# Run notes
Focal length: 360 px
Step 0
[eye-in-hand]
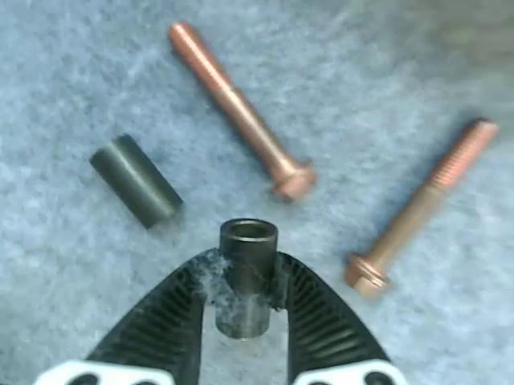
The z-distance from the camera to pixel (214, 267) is 0.107 metres.
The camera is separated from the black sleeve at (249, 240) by 0.101 metres.
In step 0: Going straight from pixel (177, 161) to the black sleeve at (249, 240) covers 0.057 metres.
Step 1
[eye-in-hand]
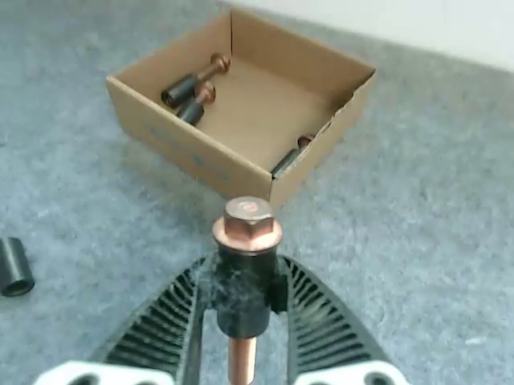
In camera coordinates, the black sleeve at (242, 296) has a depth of 0.105 metres.
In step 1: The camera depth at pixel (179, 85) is 0.318 metres.
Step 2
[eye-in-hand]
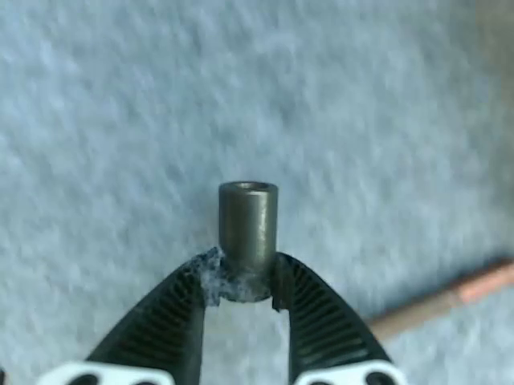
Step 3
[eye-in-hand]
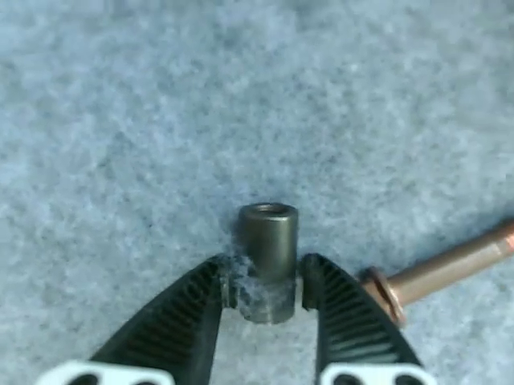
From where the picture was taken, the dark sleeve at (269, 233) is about 0.101 metres away.
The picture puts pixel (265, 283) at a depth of 0.105 metres.
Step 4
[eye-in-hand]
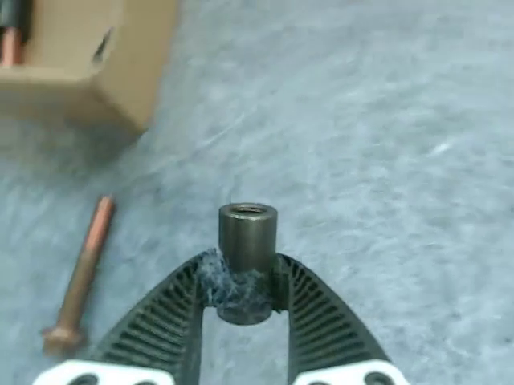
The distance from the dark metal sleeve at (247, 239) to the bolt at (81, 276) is 0.110 metres.
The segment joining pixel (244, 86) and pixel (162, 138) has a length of 0.051 metres.
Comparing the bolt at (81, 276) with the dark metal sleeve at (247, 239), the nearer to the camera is the dark metal sleeve.
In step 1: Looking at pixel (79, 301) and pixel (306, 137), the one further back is pixel (306, 137).
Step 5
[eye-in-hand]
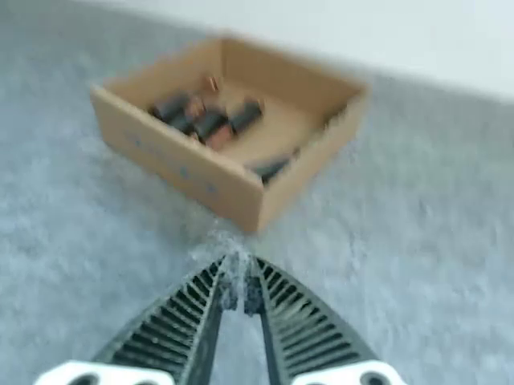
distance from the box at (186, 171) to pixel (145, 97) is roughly 0.098 metres
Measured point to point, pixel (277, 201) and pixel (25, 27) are 0.402 metres apart.
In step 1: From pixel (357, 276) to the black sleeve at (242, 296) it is 0.149 metres.
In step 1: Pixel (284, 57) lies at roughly 0.340 metres from the camera.
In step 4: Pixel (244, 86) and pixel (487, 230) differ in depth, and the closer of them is pixel (487, 230).
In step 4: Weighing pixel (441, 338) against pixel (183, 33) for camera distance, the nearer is pixel (441, 338).
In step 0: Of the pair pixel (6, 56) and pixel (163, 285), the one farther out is pixel (6, 56).
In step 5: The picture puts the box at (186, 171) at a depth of 0.238 metres.
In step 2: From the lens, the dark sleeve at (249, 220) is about 0.105 metres away.
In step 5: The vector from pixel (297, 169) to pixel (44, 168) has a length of 0.184 metres.
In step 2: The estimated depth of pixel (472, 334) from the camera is 0.145 metres.
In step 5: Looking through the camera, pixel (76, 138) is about 0.290 metres away.
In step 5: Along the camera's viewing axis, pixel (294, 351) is 0.085 metres out.
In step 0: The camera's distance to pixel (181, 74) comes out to 0.133 metres.
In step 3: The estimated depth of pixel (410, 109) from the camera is 0.109 metres.
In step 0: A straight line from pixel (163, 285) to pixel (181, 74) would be 0.076 metres long.
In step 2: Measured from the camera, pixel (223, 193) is 0.108 metres away.
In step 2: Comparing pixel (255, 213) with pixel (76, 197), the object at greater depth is pixel (76, 197).
